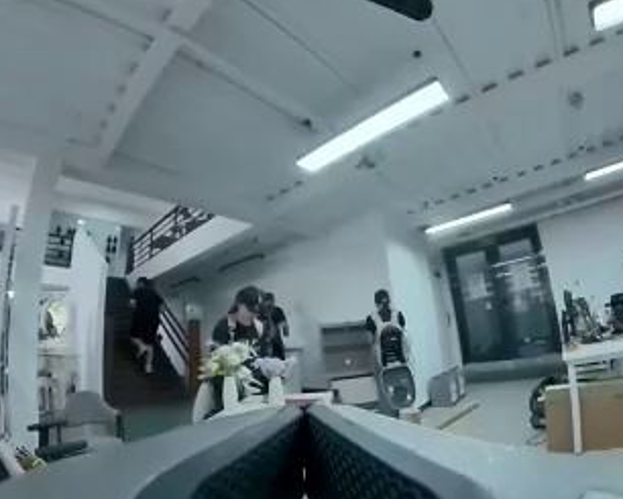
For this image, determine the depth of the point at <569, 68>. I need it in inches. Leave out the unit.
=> 72.3
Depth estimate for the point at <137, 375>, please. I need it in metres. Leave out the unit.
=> 4.656
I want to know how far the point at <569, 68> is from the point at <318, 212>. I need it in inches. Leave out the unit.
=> 131.2
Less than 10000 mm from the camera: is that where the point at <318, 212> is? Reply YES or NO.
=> YES
